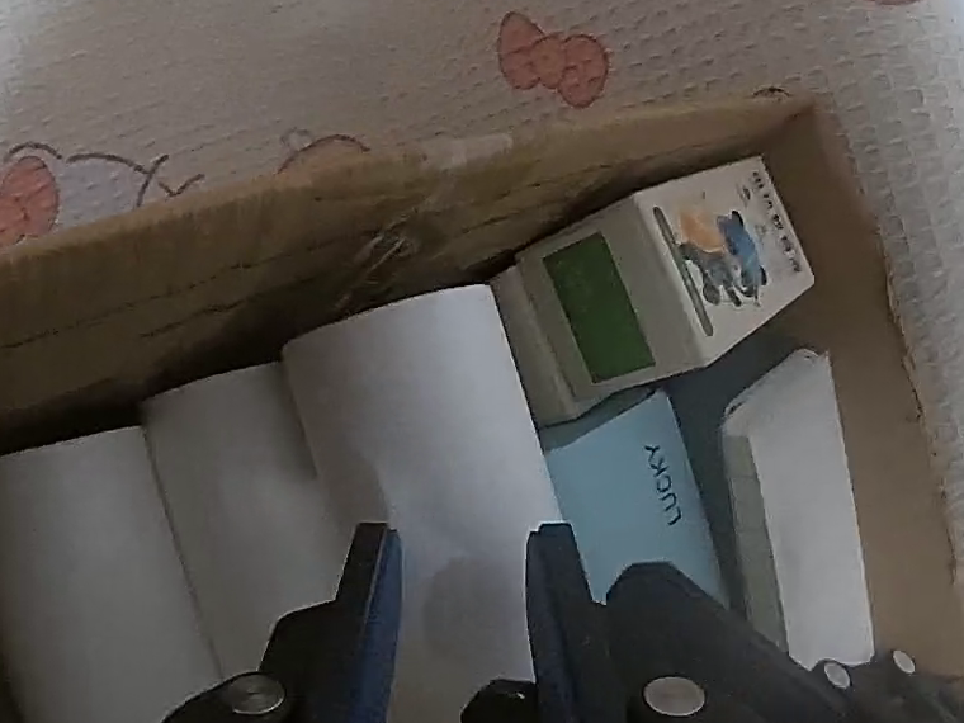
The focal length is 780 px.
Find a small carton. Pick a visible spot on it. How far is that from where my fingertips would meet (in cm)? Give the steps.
Where the fingertips would meet: at (477, 550), depth ≈ 13.1 cm
Small carton: at (633, 297), depth ≈ 20.6 cm
Forward = object depth − fingertip depth = 20.6 − 13.1 = 7.5 cm
Right of the fingertips ≈ 4.1 cm
Down from the fingertips ≈ -4.8 cm
Distance = √(forward² + right² + down²) = √(7.5² + 4.1² + (-4.8)²) = 9.8 cm
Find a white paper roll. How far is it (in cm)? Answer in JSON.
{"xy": [401, 411], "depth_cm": 15.3}
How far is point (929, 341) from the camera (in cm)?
24.4
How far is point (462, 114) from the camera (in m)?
0.348
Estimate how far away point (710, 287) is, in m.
0.207
